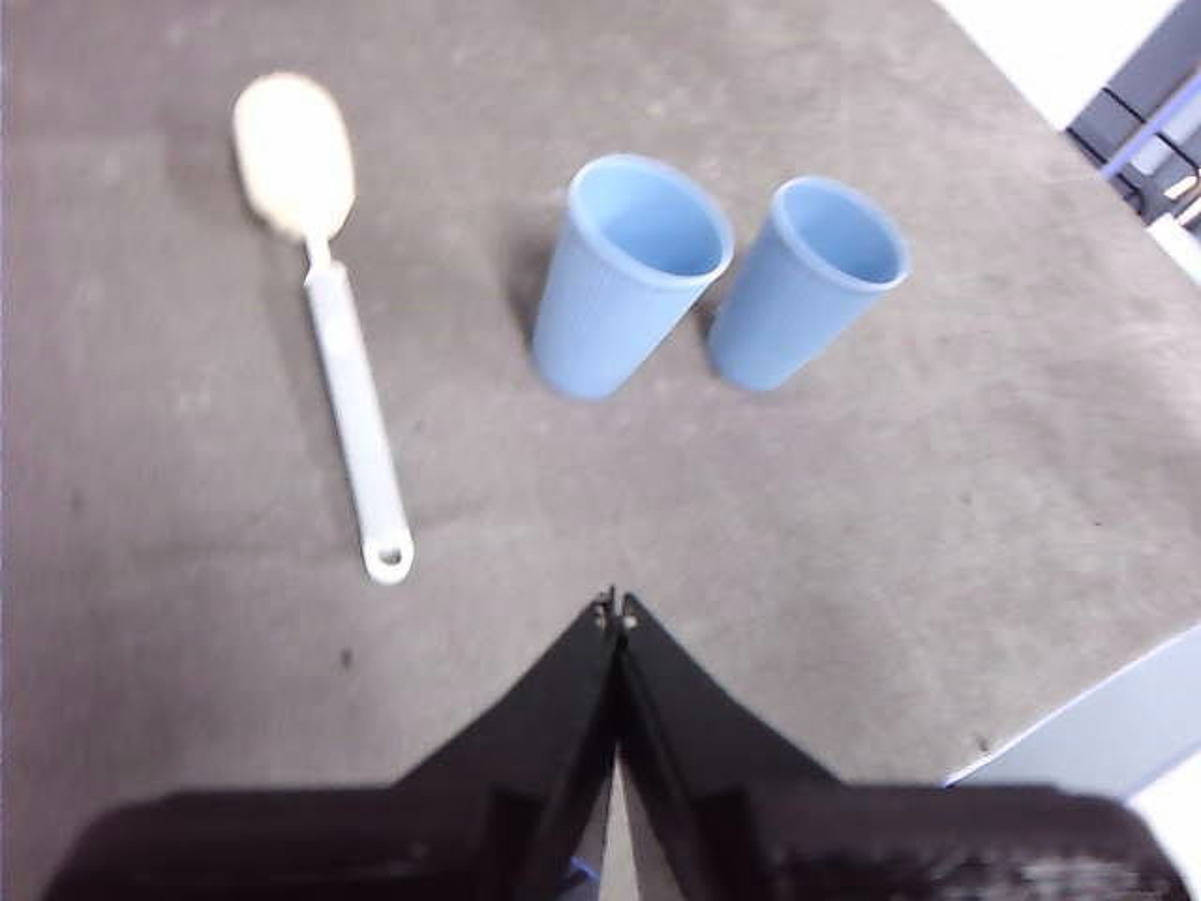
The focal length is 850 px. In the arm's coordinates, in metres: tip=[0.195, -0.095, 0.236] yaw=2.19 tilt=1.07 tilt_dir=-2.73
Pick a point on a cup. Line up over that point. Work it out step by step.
Cup: pixel (644, 244)
Spot straight below the gripper: below the picture
Gap right in the picture ~ 0.074 m
Gap up in the picture ~ 0.313 m
Picture right, in the arm's axes = (cos(yaw), sin(yaw)) = (cos(2.19), sin(2.19)) = (-0.580, 0.814)
Picture up, in the arm's axes = (-sin(yaw), cos(yaw)) = (-0.814, -0.580)
Move = gap right * picture right + gap up * picture up = 0.074 * (-0.580, 0.814) + 0.313 * (-0.814, -0.580) = (-0.298, -0.121) m
Goal = tip + move = (0.195, -0.095) + (-0.298, -0.121) = (-0.103, -0.216) m
Length of the move = sqrt((-0.298)**2 + (-0.121)**2) = 0.322 m
Lined up before the move (within 0.02 m)? 0.322 >= 0.02, so no
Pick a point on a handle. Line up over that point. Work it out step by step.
Handle: pixel (385, 534)
Spot straight below the gripper: below the picture
Gap right in the picture ~ -0.028 m
Gap up in the picture ~ 0.143 m
Picture right, in the arm's axes = (cos(yaw), sin(yaw)) = (cos(2.19), sin(2.19)) = (-0.580, 0.814)
Picture up, in the arm's axes = (-sin(yaw), cos(yaw)) = (-0.814, -0.580)
Move = gap right * picture right + gap up * picture up = -0.028 * (-0.580, 0.814) + 0.143 * (-0.814, -0.580) = (-0.100, -0.106) m
Goal = tip + move = (0.195, -0.095) + (-0.100, -0.106) = (0.095, -0.201) m
Length of the move = sqrt((-0.100)**2 + (-0.106)**2) = 0.146 m
Lined up before the move (within 0.02 m)? 0.146 >= 0.02, so no
